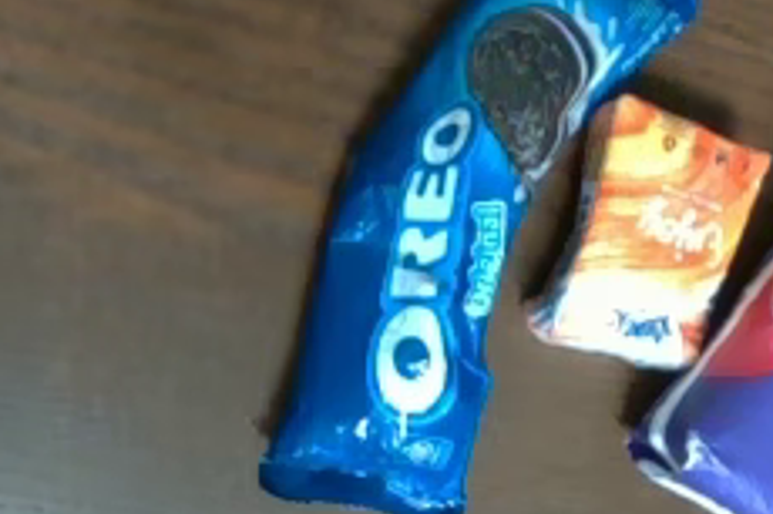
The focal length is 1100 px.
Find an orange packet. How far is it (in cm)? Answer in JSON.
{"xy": [670, 183], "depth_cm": 31.6}
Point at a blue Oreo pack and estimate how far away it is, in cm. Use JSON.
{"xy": [576, 8], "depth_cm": 30.6}
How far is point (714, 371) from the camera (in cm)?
31.6
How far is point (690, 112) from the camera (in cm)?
35.3
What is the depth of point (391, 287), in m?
0.301
